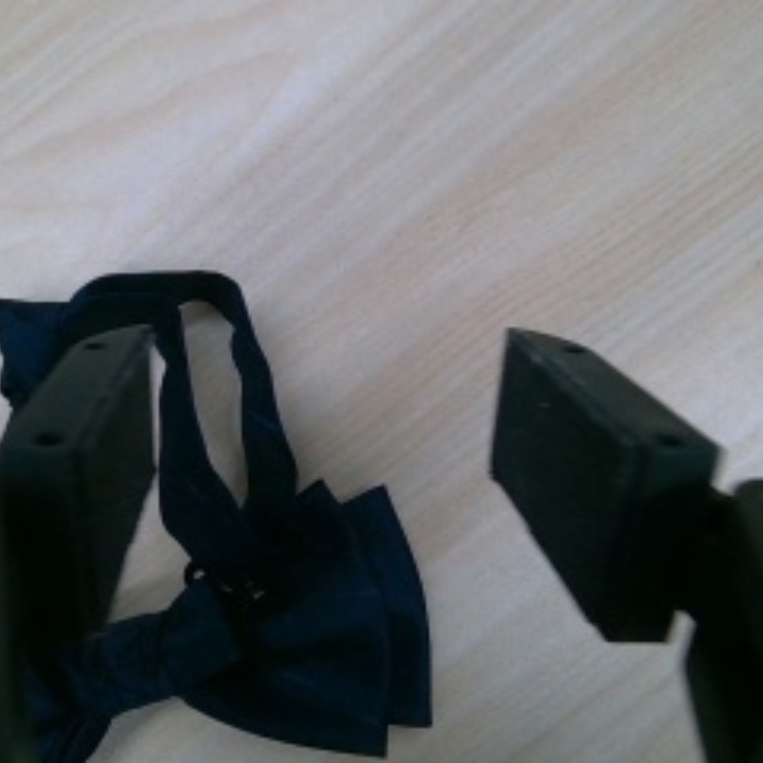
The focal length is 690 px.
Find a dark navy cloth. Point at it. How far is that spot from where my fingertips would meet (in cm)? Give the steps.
Where the fingertips would meet: at (344, 394), depth ≈ 11.2 cm
Dark navy cloth: at (284, 643), depth ≈ 13.3 cm
Forward = object depth - fingertip depth = 13.3 - 11.2 = 2.1 cm
Right of the fingertips ≈ -1.0 cm
Down from the fingertips ≈ 4.9 cm
Straight-line distance = √(forward² + right² + down²) = √(2.1² + (-1.0)² + 4.9²) = 5.4 cm
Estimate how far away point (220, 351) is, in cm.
15.6
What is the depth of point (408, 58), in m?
0.162
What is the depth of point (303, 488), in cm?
15.1
